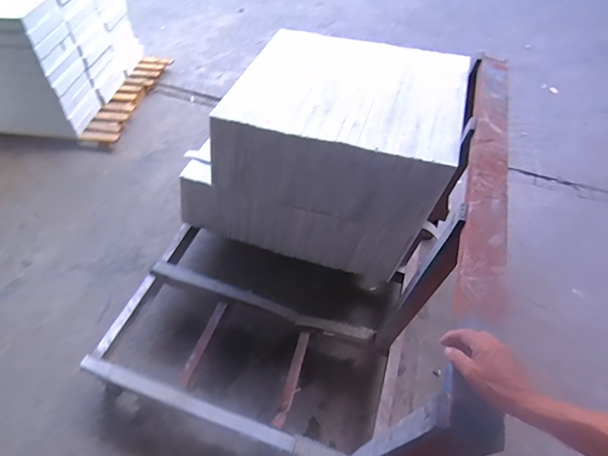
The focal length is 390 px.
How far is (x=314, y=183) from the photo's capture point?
1226mm

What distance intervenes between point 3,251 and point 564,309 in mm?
2642

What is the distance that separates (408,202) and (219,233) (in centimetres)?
84.6

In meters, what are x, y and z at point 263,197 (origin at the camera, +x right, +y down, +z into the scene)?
(-0.144, -0.109, 1.363)

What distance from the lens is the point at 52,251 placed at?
1.89 meters

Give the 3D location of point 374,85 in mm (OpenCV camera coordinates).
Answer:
(232, -472, 1271)

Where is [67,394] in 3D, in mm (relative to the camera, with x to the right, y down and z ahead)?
(-878, 618, 1431)

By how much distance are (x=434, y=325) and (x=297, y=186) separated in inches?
34.89

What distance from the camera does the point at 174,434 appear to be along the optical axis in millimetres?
1332

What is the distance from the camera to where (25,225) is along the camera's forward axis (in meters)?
2.01

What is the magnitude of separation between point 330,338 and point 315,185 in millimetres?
567

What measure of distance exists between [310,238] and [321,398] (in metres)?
0.57

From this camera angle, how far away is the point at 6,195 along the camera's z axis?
2.12 meters

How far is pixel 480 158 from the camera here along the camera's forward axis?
909mm

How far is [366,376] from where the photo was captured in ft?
4.65

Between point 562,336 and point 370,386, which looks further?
point 562,336

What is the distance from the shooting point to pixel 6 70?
7.105 feet

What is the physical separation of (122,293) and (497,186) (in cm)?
156.9

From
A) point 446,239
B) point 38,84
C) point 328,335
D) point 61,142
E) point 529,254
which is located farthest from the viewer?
point 61,142

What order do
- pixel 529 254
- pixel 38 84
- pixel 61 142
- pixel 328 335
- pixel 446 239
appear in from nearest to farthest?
pixel 446 239 → pixel 328 335 → pixel 529 254 → pixel 38 84 → pixel 61 142

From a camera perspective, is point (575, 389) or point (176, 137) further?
point (176, 137)

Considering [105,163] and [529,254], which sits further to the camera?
[105,163]

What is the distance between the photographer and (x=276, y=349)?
1.40 meters
